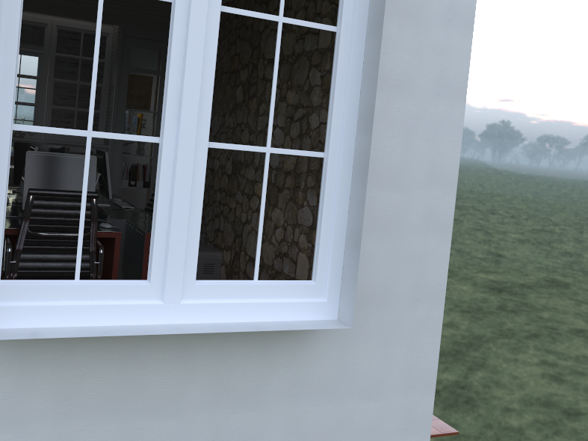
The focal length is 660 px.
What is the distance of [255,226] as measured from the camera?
18.1ft

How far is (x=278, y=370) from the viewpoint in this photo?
3.05 meters

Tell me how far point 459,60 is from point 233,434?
2061 mm

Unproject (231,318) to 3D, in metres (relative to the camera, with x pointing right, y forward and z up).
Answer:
(-0.26, 2.76, -0.40)

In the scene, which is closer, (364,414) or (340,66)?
(340,66)

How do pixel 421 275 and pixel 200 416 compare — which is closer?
pixel 200 416

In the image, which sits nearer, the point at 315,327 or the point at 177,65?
the point at 177,65

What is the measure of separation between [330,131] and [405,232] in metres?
0.71

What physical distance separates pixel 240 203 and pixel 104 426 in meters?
3.31

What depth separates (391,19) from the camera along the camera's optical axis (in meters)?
3.04

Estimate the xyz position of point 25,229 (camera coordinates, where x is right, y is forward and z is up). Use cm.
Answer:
(-164, 399, -6)

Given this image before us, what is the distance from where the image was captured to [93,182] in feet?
15.4

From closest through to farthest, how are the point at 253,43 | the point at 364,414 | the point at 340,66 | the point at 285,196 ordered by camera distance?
the point at 340,66
the point at 364,414
the point at 285,196
the point at 253,43

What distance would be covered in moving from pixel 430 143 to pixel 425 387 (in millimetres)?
1227

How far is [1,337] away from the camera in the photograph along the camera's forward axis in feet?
7.45

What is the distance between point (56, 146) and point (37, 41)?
236cm

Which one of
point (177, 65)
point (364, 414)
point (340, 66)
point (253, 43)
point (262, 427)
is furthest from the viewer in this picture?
point (253, 43)

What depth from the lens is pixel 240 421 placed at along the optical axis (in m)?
3.00

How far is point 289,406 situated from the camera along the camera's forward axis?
3.10m

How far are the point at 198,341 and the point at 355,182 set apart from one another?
96cm

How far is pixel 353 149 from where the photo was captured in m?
2.90

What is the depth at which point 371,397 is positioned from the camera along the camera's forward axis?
10.8 ft

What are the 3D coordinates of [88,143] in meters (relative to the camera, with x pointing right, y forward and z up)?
(-0.77, 2.43, 0.29)
